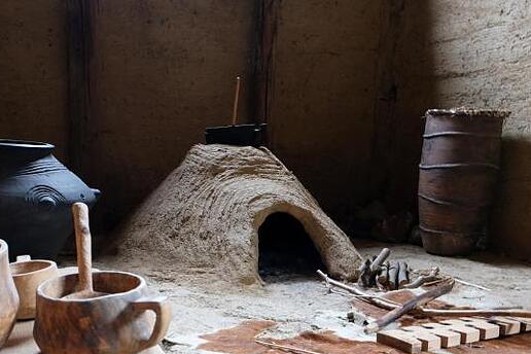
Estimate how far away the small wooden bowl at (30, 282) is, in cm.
125.5
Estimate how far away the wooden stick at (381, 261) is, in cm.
400.4
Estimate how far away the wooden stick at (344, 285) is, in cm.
369.2
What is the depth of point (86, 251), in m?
1.163
